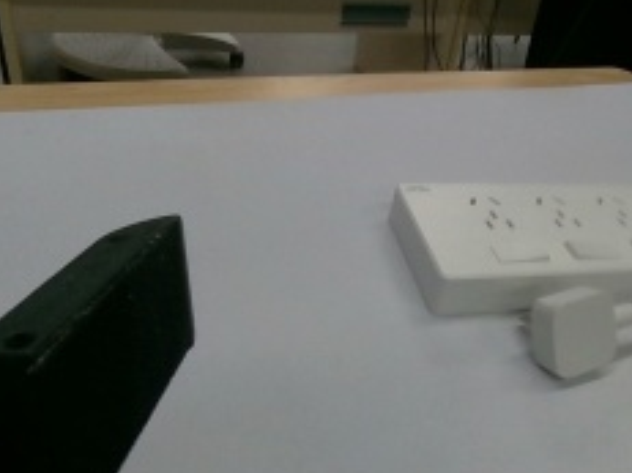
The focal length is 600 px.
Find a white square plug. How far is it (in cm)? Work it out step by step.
Pixel: (573, 332)
Edge pixels: (528, 339), (617, 327)
Size in the image = √((617 - 528)² + (339 - 327)²) = 90 px
Physical size ≈ 4.2 cm
Depth = focal length × physical size / size in the image = 600 × 4.2 / 90 = 28.0 cm
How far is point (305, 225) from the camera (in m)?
0.34
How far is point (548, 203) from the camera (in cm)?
35.6
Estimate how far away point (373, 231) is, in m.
0.35
